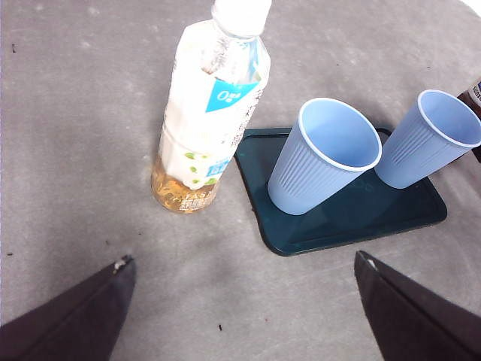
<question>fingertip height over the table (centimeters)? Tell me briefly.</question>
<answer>To bring its tips level with the table, the hand must descend 19.2 centimetres.</answer>
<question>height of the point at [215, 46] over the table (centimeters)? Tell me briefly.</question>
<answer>Measured up from the table, the point at [215, 46] is at 18.2 centimetres.</answer>
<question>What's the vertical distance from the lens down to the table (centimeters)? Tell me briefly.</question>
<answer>The camera is 30.6 centimetres above the table.</answer>
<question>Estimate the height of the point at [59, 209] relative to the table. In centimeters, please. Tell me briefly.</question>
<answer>Measured up from the table, the point at [59, 209] is at 0.0 centimetres.</answer>
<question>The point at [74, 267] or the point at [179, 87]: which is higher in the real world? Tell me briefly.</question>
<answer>The one that's higher is the point at [179, 87].</answer>
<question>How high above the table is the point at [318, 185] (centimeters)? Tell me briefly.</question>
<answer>Measured up from the table, the point at [318, 185] is at 7.6 centimetres.</answer>
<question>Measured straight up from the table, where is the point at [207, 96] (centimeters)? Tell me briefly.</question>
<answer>The point at [207, 96] is 15.6 centimetres above the table.</answer>
